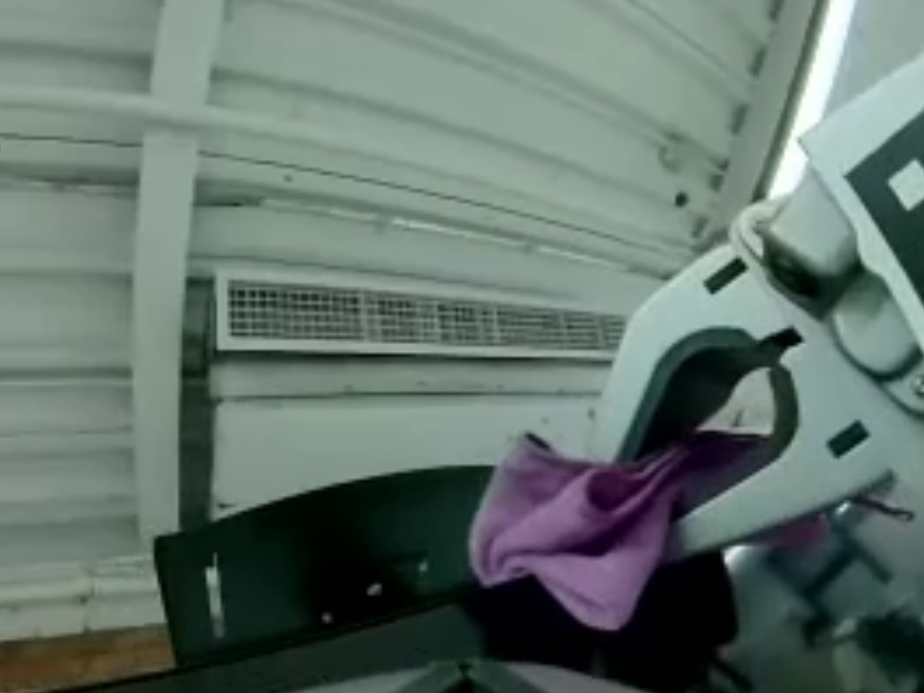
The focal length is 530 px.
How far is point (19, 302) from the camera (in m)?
0.99
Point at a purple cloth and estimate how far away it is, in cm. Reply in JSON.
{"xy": [579, 526], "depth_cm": 16.7}
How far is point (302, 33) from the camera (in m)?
1.02
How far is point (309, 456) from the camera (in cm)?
120.2
